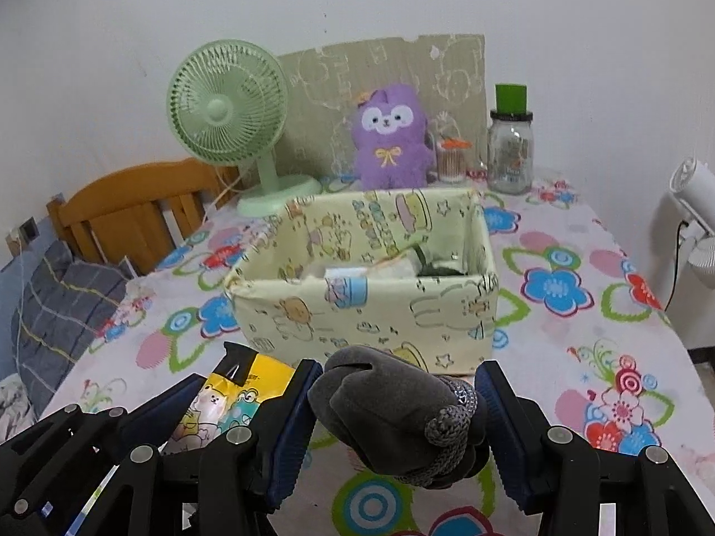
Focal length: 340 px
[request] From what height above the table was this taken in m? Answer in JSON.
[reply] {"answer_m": 0.223}
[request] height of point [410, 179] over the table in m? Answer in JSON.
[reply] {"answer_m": 0.029}
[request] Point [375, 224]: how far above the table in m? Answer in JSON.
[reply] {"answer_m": 0.066}
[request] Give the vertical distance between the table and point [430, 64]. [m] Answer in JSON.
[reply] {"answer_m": 0.220}
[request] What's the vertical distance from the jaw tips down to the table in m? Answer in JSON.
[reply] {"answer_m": 0.118}
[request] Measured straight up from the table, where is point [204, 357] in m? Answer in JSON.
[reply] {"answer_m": 0.000}
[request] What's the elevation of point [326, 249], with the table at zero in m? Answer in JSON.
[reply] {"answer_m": 0.040}
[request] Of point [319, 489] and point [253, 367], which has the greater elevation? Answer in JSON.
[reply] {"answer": "point [253, 367]"}
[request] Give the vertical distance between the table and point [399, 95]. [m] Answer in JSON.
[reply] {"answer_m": 0.163}
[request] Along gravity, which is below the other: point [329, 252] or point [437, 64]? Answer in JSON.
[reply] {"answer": "point [329, 252]"}
